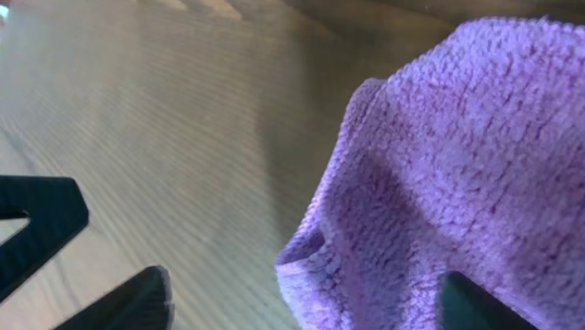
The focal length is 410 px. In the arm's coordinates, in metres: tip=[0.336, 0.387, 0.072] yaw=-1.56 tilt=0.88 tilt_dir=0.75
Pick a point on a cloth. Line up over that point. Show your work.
Cloth: pixel (515, 175)
Going straight down, the gripper lands at: (341, 291)
Gap right in the image ≈ 0.041 m
Gap up in the image ≈ 0.030 m
Image right, in the arm's axes = (cos(yaw), sin(yaw)) = (cos(-1.56), sin(-1.56)) = (0.011, -1.000)
Image up, in the arm's axes = (-sin(yaw), cos(yaw)) = (1.000, 0.011)
Move = gap right × image right + gap up × image up = 0.041 × (0.011, -1.000) + 0.030 × (1.000, 0.011) = (0.030, -0.041) m
Target = tip + move = (0.336, 0.387) + (0.030, -0.041) = (0.366, 0.346) m
Length of the move = √(0.030² + (-0.041)²) = 0.051 m
Lined up to begin with (within 0.02 m)? 0.051 ≥ 0.02, so no
